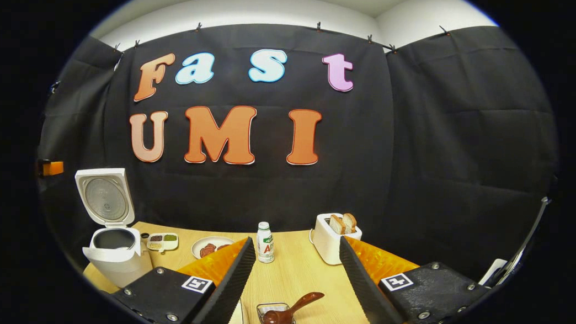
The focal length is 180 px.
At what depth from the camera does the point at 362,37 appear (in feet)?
2.748

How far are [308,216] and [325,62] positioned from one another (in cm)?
97.4

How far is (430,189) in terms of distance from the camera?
2.114ft

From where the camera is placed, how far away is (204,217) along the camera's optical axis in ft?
2.804

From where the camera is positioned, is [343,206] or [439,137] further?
[343,206]

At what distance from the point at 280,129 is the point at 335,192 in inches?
18.72

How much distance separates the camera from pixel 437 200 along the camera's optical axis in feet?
1.929

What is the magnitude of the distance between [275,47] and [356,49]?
1.665 ft

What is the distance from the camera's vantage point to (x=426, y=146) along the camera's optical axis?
26.99 inches

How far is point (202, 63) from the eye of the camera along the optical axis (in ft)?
2.416

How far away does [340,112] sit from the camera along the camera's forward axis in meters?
0.868

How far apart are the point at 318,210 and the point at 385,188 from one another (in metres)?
0.450

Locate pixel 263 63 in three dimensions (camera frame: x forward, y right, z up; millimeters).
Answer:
(782, -134, 580)

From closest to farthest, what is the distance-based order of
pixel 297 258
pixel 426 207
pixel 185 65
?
pixel 297 258
pixel 426 207
pixel 185 65

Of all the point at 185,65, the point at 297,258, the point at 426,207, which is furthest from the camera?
the point at 185,65

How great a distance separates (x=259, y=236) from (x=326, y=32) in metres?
1.256

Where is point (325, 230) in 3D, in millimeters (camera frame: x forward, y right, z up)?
(545, 126, -263)

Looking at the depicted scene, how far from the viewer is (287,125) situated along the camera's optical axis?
2.764 ft

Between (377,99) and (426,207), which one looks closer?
(426,207)

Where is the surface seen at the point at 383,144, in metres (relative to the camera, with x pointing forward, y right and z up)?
(0.915, 0.556, 0.117)

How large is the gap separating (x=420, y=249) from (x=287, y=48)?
1.415 meters

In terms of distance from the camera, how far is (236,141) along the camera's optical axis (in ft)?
2.696
